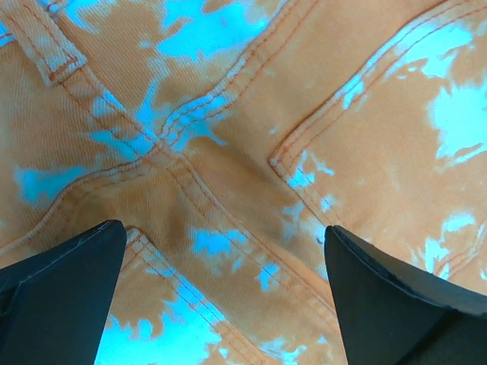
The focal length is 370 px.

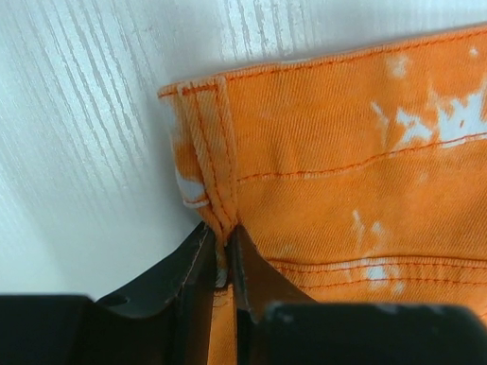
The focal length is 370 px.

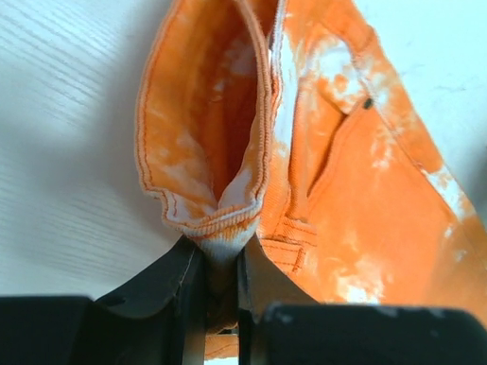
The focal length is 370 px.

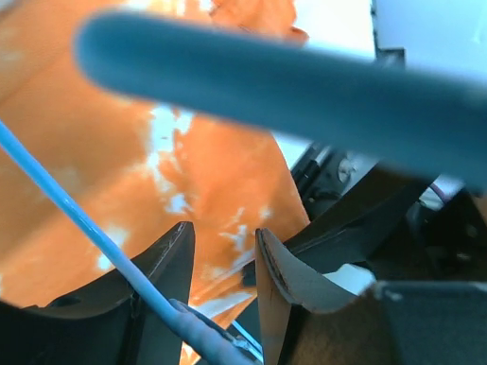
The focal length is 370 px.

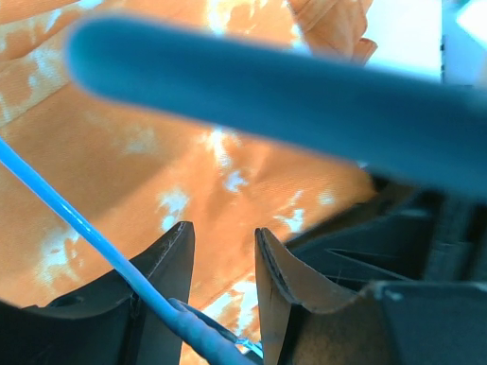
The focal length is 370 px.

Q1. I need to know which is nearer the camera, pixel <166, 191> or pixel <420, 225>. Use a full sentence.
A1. When pixel <166, 191> and pixel <420, 225> are compared by distance to the camera, the closer is pixel <420, 225>.

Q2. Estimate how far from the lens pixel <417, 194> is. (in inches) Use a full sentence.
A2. The depth at pixel <417, 194> is 6.9 inches.

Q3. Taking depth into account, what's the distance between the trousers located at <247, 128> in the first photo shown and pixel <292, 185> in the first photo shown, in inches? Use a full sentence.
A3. The distance of the trousers located at <247, 128> in the first photo shown from pixel <292, 185> in the first photo shown is about 1.3 inches.

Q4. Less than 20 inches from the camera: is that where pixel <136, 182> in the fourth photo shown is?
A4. yes

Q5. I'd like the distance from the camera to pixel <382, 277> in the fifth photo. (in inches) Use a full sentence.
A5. Along the camera's viewing axis, pixel <382, 277> in the fifth photo is 7.9 inches out.

